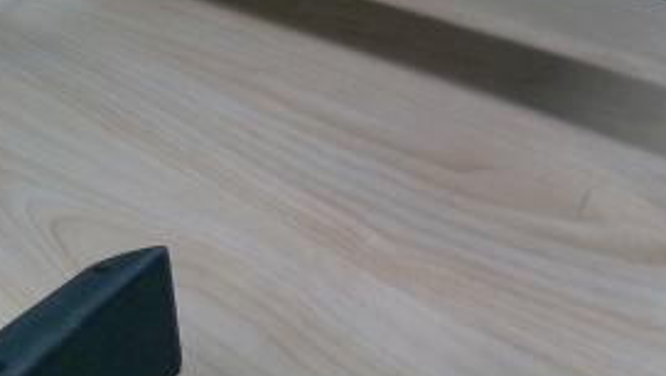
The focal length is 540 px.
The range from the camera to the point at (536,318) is 13 centimeters.
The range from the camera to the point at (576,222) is 16 centimeters.
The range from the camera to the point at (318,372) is 12 centimeters.
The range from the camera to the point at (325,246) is 15 centimeters.
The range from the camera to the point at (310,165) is 18 centimeters.
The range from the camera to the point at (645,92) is 25 centimeters.
